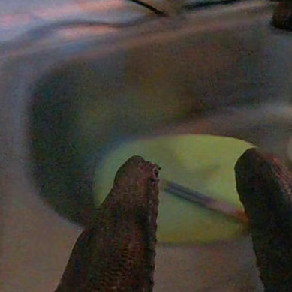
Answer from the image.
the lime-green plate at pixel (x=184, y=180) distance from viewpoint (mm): 377
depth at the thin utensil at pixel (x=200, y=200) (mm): 346
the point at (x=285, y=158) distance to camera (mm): 413
